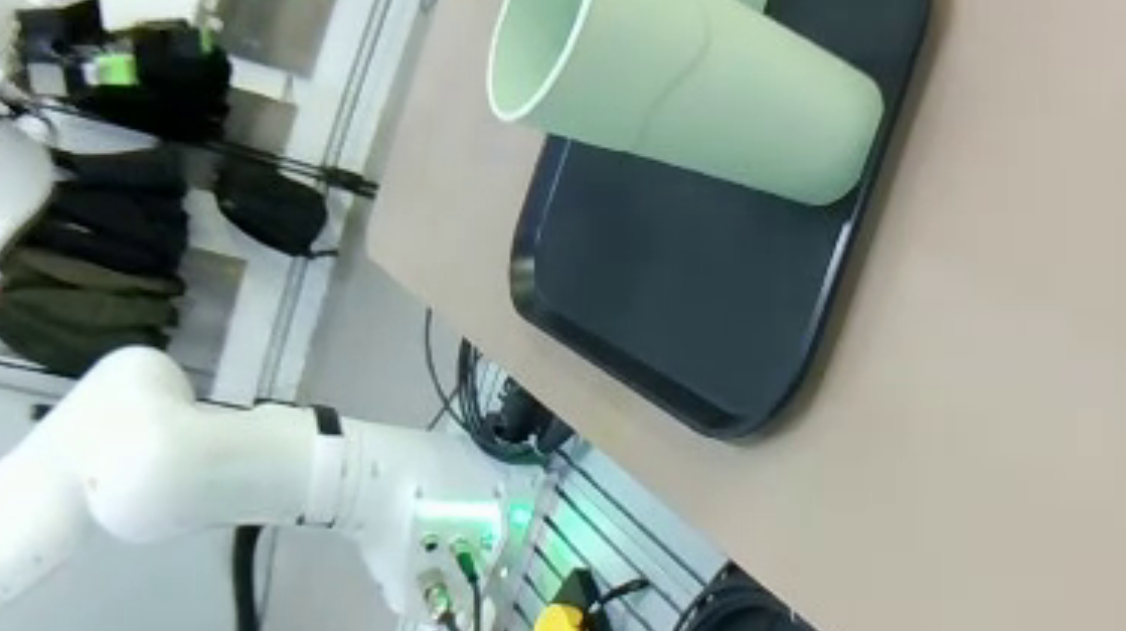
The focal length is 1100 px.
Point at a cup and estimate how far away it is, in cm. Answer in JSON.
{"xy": [620, 55], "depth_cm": 39.0}
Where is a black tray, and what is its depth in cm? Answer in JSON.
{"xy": [686, 282], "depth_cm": 58.0}
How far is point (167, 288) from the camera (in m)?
3.79
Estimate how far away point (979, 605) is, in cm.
37.6
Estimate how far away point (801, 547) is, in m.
0.47
